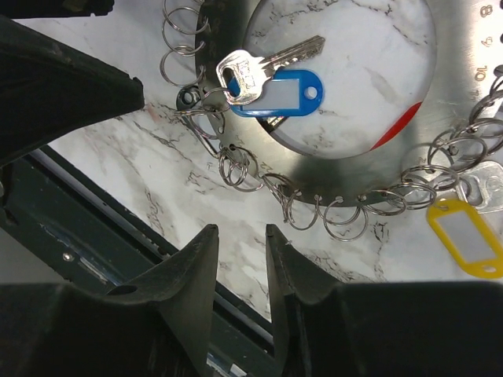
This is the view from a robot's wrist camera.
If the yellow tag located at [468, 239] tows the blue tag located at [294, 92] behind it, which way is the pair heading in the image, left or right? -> Right
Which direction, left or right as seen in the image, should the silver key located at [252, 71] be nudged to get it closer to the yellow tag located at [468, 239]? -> Right
